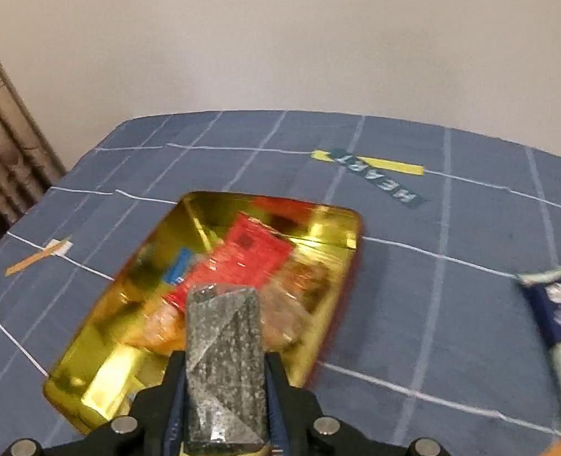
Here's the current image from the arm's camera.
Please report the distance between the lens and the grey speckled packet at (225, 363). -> 10.3 centimeters
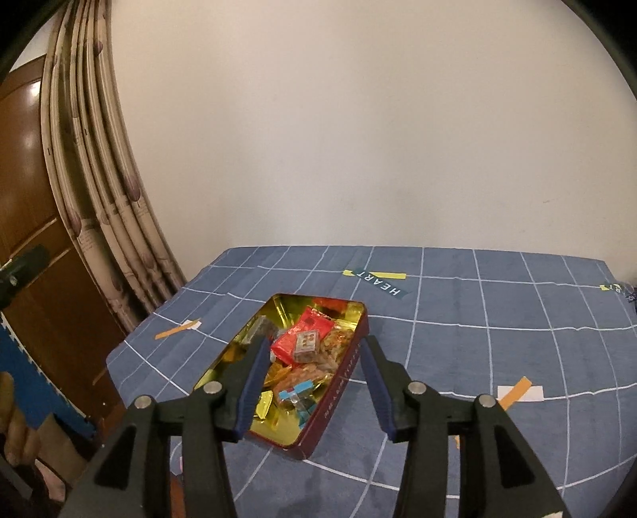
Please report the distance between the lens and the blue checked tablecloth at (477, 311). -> 33.4 centimeters
